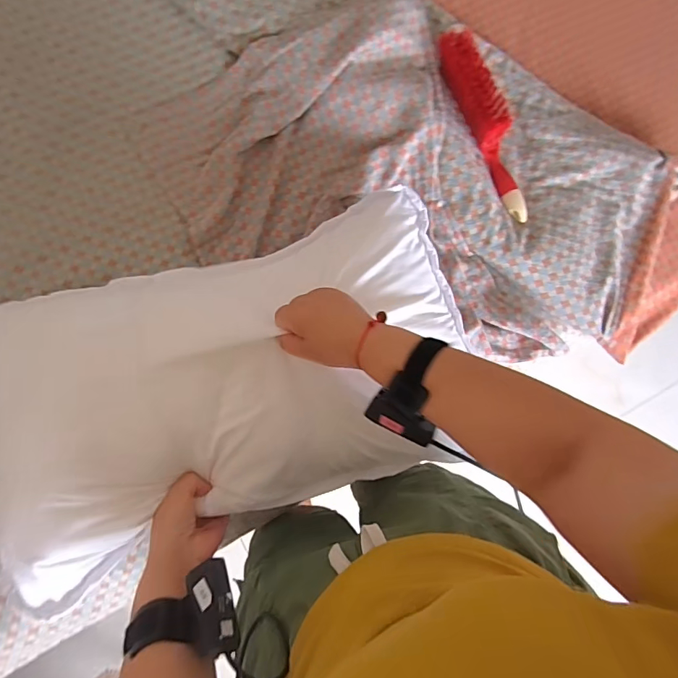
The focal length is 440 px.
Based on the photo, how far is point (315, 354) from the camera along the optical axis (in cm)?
44.3

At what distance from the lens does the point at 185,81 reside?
0.71 m

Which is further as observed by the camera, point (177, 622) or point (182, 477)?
point (182, 477)

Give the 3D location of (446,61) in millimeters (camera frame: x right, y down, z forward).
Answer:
(167, -430, 673)

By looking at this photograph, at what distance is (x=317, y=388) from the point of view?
0.50 meters

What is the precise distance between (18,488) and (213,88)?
24.51 inches

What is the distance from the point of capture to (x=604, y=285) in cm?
71.1

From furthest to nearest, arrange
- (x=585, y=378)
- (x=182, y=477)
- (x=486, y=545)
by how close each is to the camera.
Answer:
(x=585, y=378) → (x=182, y=477) → (x=486, y=545)

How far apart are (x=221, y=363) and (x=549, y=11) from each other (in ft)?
2.72

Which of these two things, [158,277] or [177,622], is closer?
[177,622]

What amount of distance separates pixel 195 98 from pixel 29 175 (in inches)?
10.85

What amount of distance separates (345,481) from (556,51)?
2.642 ft

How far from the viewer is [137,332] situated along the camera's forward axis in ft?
1.61

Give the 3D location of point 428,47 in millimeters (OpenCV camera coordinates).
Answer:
(144, -468, 698)

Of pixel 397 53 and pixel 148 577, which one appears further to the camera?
pixel 397 53

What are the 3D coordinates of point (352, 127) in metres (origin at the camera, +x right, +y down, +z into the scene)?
(0.022, -0.339, 0.702)

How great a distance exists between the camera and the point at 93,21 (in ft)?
2.25

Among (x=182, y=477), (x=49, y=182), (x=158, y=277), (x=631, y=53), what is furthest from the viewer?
(x=631, y=53)

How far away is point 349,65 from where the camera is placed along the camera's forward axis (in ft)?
2.18

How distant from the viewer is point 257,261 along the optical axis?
1.983 ft

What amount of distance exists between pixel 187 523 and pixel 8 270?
1.549 ft

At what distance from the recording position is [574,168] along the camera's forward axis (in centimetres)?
72.0

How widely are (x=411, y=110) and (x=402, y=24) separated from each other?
0.417ft
